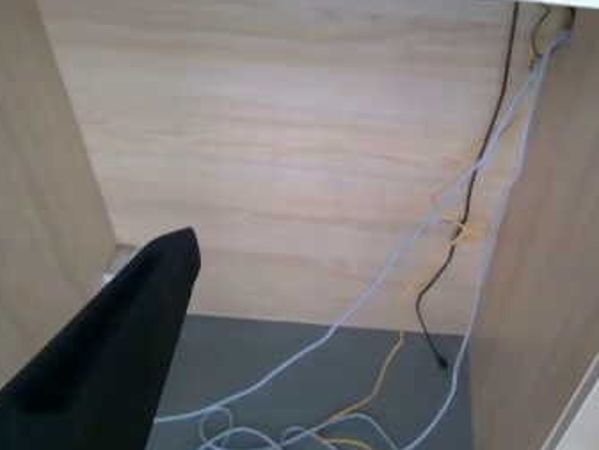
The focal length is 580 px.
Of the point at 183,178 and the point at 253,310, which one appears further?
the point at 253,310

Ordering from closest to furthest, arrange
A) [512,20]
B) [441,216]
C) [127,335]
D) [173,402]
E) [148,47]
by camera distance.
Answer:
[127,335] < [512,20] < [148,47] < [441,216] < [173,402]

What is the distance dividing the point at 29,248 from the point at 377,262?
0.585 meters

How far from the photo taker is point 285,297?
1.268 metres

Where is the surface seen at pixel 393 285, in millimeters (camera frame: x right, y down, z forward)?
(191, 122, 1187)

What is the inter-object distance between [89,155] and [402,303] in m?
0.646

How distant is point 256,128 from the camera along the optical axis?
3.278ft

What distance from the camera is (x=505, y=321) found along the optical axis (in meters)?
0.924

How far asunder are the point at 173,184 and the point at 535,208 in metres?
0.629

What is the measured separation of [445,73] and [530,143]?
164 mm

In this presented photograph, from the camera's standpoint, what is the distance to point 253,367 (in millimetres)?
1235

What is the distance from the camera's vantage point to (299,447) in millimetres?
1109

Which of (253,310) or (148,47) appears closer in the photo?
(148,47)

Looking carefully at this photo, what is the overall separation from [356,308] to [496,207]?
38.9cm

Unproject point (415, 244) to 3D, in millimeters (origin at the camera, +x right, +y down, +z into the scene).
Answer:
(218, 37, 1105)

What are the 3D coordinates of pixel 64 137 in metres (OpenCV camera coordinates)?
(-0.364, -0.135, 1.016)

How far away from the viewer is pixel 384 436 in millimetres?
1103

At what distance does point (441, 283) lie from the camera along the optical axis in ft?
3.790

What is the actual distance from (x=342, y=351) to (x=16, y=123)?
2.326 feet

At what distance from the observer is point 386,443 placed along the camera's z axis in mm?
1095

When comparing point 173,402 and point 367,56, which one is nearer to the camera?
point 367,56

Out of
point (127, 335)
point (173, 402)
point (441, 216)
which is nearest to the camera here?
point (127, 335)

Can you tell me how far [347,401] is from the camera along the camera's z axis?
116.2 centimetres
